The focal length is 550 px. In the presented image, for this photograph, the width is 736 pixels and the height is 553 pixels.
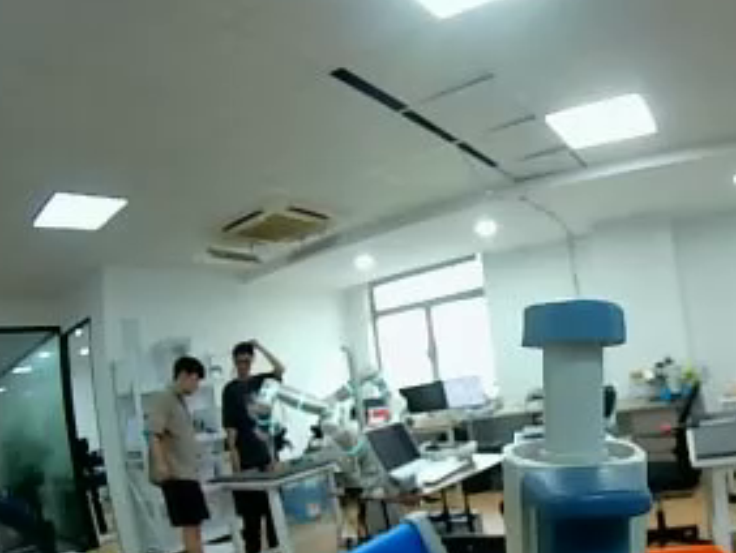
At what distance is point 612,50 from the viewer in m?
2.451

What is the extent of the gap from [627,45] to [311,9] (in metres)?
1.505

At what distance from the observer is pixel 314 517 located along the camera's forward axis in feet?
16.689

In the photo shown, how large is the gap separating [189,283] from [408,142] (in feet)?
9.438

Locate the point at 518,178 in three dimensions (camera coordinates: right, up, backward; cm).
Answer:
(114.5, 79.2, -426.1)

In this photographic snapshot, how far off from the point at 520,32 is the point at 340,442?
2337 millimetres

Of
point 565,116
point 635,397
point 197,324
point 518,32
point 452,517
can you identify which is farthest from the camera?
point 197,324

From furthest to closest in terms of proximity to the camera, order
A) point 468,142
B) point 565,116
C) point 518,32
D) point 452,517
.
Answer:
point 468,142, point 565,116, point 452,517, point 518,32

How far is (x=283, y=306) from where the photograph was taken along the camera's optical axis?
244.58 inches

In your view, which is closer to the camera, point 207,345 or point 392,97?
point 392,97

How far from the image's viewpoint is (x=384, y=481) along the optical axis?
2227 mm

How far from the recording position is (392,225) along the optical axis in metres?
4.910

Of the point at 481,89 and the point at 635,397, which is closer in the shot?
the point at 481,89

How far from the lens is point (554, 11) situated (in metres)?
2.179

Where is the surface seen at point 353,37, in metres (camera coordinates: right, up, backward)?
(-0.140, 1.061, -2.346)

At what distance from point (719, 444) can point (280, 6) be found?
2471 mm

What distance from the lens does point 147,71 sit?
232.1cm

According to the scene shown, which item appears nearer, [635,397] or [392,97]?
[392,97]

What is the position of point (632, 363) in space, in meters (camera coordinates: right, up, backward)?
(2.510, -0.812, -4.803)

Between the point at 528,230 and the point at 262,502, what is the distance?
349.9cm

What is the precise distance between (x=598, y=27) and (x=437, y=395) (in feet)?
14.398

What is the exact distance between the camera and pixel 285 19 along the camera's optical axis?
2157mm

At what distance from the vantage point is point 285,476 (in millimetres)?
3168
